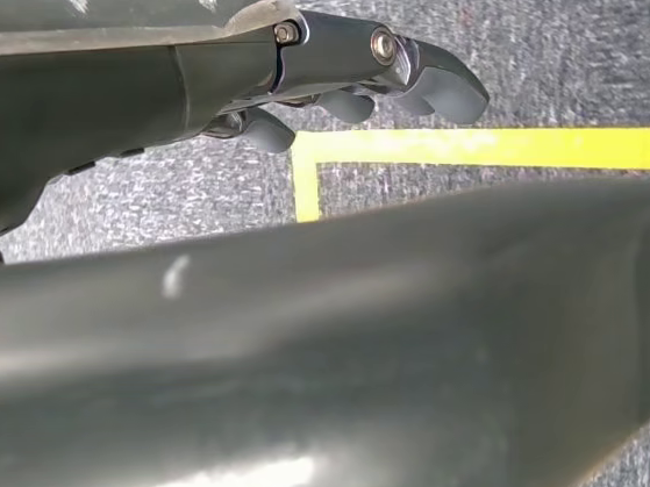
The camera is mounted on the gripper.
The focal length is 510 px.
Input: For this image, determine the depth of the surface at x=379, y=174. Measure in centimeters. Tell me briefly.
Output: The surface at x=379, y=174 sits 57.7 cm from the camera.
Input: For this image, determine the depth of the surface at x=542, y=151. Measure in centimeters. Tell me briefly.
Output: The surface at x=542, y=151 sits 47.7 cm from the camera.
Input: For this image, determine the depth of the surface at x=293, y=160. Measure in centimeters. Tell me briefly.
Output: The surface at x=293, y=160 sits 62.2 cm from the camera.
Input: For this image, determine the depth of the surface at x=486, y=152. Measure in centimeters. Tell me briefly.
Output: The surface at x=486, y=152 sits 50.5 cm from the camera.
